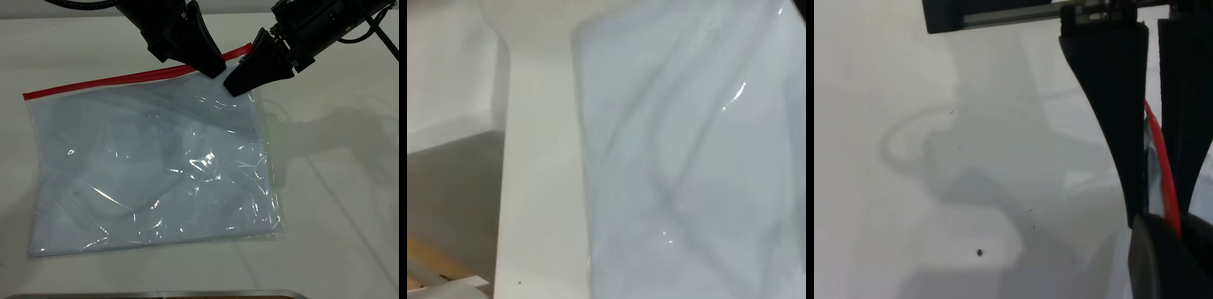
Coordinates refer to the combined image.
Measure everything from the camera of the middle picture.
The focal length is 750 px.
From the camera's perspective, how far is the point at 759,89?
0.33m

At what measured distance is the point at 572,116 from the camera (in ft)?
1.30

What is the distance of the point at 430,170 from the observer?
1063 mm

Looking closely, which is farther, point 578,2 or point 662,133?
point 578,2

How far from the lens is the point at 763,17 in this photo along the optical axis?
1.161 feet

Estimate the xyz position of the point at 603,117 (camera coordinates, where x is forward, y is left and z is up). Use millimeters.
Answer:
(383, 2, 16)

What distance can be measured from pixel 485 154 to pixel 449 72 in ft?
0.43

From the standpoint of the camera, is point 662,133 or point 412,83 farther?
point 412,83

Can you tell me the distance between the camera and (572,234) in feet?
1.17

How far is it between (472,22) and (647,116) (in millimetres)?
773

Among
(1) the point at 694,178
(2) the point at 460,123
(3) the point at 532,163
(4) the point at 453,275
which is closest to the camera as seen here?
(1) the point at 694,178

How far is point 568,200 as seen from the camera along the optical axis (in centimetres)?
36.9

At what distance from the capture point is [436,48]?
110.6 centimetres

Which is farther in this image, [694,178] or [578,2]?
[578,2]

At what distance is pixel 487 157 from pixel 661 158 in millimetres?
704

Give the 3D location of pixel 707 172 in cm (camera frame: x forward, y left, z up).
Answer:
(32.5, -4.4, -1.0)

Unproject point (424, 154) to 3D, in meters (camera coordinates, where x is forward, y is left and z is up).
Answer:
(1.028, 0.244, -0.007)

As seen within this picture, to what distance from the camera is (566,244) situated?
356 millimetres

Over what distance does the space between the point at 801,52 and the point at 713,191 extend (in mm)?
72

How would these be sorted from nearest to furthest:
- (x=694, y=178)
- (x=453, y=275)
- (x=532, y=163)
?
(x=694, y=178) < (x=532, y=163) < (x=453, y=275)

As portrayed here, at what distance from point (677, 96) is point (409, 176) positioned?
0.79m

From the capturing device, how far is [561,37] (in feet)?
1.43

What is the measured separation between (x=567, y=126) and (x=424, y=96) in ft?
2.33
